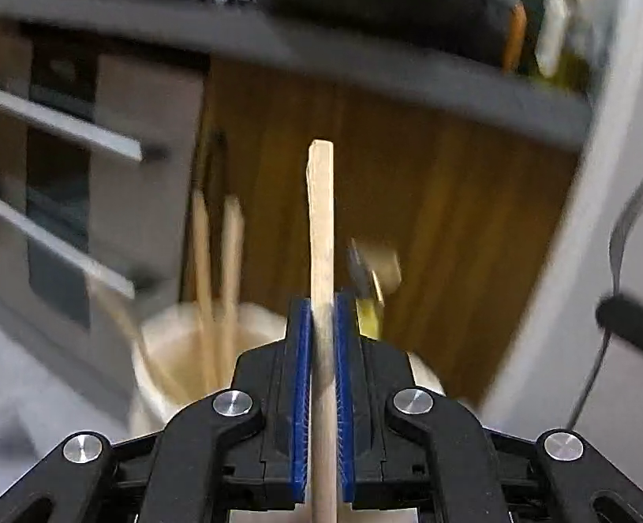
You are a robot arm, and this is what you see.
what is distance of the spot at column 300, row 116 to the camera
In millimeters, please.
Somewhere near 516 millimeters.
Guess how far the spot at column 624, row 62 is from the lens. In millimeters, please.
290 millimeters from the camera.
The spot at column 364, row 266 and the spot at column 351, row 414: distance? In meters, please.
Somewhere around 0.197 meters.
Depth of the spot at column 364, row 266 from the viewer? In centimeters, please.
I'd estimate 28.1 centimeters.
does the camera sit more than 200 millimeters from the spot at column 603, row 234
Yes
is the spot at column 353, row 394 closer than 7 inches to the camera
Yes
